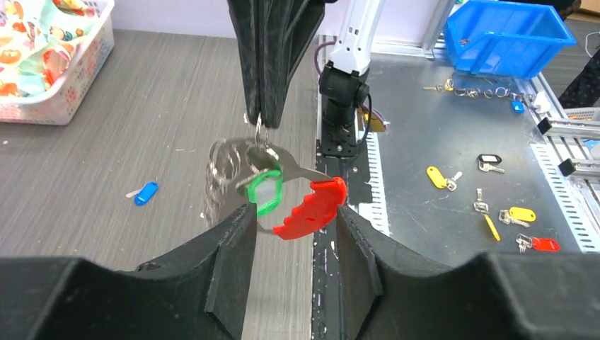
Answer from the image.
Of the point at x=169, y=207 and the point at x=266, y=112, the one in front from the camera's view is the point at x=266, y=112.
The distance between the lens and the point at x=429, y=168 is 59.9 cm.
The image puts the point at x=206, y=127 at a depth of 62.9 cm.
